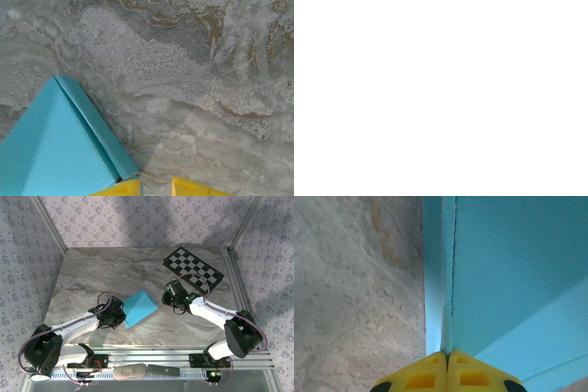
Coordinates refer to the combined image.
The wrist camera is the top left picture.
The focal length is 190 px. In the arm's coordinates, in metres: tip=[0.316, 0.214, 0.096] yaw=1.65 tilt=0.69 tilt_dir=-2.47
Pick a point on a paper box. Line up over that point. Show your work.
Paper box: pixel (50, 164)
Spot straight below the gripper: (195, 164)
Gap right in the picture: about -0.139 m
Gap up in the picture: about -0.001 m
Picture right, in the arm's axes = (cos(yaw), sin(yaw)) = (cos(1.65), sin(1.65)) = (-0.079, 0.997)
Picture up, in the arm's axes = (-sin(yaw), cos(yaw)) = (-0.997, -0.079)
Move = gap right * picture right + gap up * picture up = -0.139 * (-0.079, 0.997) + (-0.001) * (-0.997, -0.079) = (0.012, -0.139) m
Target = tip + move = (0.316, 0.214) + (0.012, -0.139) = (0.328, 0.075) m
Distance to move = sqrt(0.012^2 + (-0.139)^2) = 0.140 m
Lined up already (within 0.02 m)? 0.140 >= 0.02, so no
